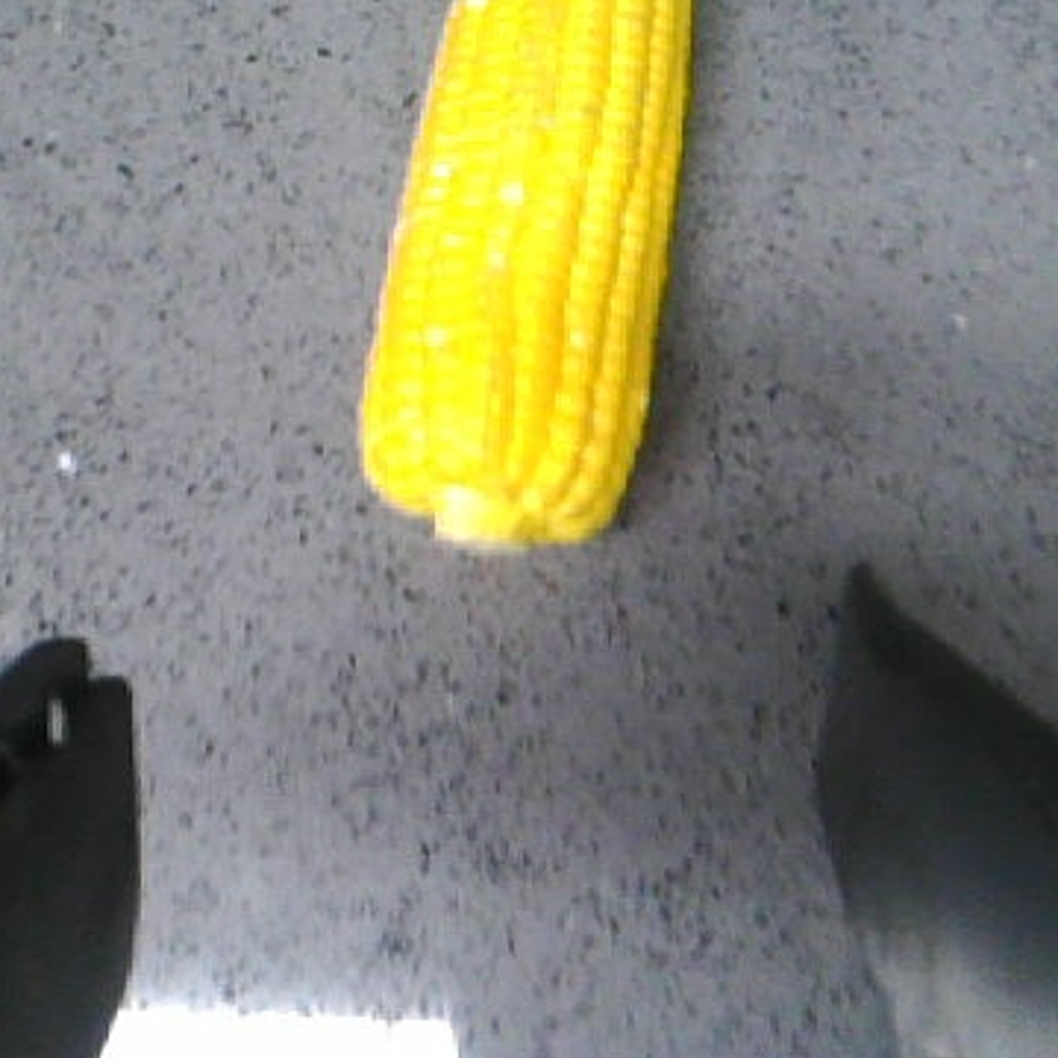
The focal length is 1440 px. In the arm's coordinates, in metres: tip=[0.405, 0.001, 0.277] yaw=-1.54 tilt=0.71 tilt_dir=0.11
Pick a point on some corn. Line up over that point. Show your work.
Corn: at (527, 260)
Going straight down, the gripper lands at: (537, 805)
Gap right in the image ≈ 0.003 m
Gap up in the image ≈ 0.089 m
Image right, in the arm's axes = (cos(yaw), sin(yaw)) = (cos(-1.54), sin(-1.54)) = (0.031, -1.000)
Image up, in the arm's axes = (-sin(yaw), cos(yaw)) = (1.000, 0.031)
Move = gap right × image right + gap up × image up = 0.003 × (0.031, -1.000) + 0.089 × (1.000, 0.031) = (0.089, 0.000) m
Goal = tip + move = (0.405, 0.001) + (0.089, 0.000) = (0.494, 0.001) m
Length of the move = √(0.089² + 0.000²) = 0.089 m
Already lined up (within 0.02 m)? 0.089 ≥ 0.02, so no
